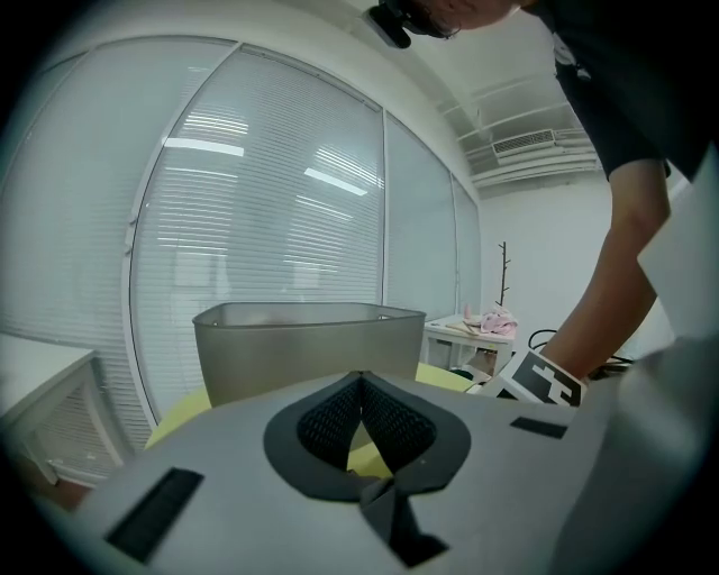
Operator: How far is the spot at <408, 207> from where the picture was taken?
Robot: Around 104.7 centimetres
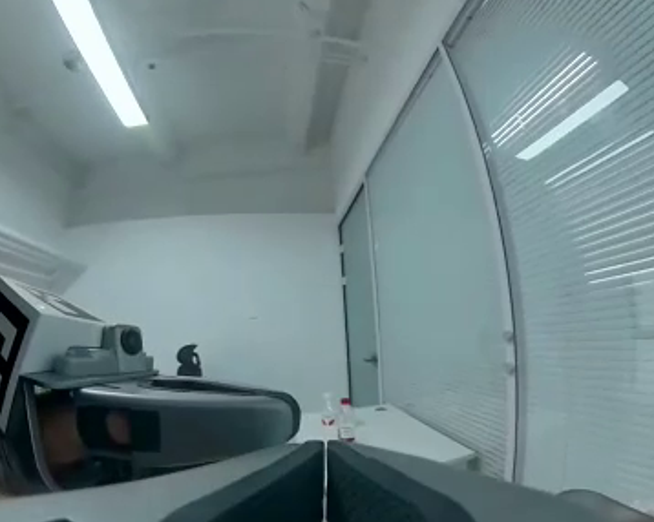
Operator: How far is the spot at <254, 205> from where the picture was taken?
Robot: Around 286.9 centimetres
